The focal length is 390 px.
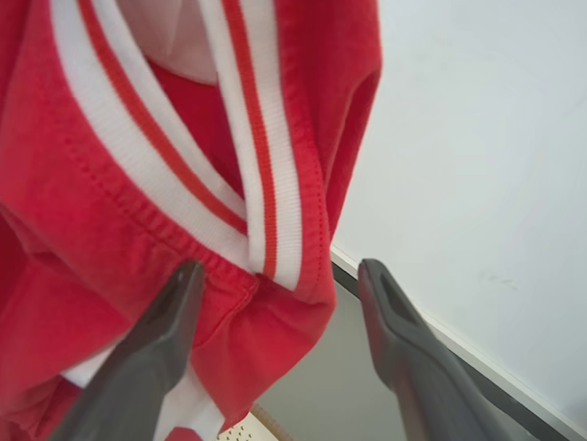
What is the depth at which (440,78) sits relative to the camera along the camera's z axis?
527 mm

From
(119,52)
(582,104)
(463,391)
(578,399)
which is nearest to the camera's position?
(463,391)

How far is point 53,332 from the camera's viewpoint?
116 mm

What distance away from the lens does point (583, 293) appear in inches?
18.71

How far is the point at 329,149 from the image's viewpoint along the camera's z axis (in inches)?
4.19

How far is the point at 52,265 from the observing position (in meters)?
0.111

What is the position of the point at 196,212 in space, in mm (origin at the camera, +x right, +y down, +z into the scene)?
(-27, -2, 110)

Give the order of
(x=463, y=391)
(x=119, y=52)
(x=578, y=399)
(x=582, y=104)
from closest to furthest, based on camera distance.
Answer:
(x=463, y=391)
(x=119, y=52)
(x=582, y=104)
(x=578, y=399)

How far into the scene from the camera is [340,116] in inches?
4.00

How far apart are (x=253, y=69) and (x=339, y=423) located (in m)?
0.571

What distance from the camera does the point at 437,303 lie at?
0.635 metres

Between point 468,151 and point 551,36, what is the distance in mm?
152

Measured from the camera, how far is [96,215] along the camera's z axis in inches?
3.93

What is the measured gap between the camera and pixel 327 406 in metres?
0.570

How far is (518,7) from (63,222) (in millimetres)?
518

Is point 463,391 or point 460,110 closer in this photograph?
point 463,391

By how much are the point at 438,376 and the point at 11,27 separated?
0.390 ft

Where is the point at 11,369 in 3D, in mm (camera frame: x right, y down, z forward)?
(-91, 48, 119)

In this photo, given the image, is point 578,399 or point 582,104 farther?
point 578,399

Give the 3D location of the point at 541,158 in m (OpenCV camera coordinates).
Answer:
(0.297, -0.074, 0.468)

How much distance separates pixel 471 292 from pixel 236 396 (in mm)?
524

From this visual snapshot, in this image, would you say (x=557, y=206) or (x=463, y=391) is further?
(x=557, y=206)

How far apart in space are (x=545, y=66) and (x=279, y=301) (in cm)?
46.0
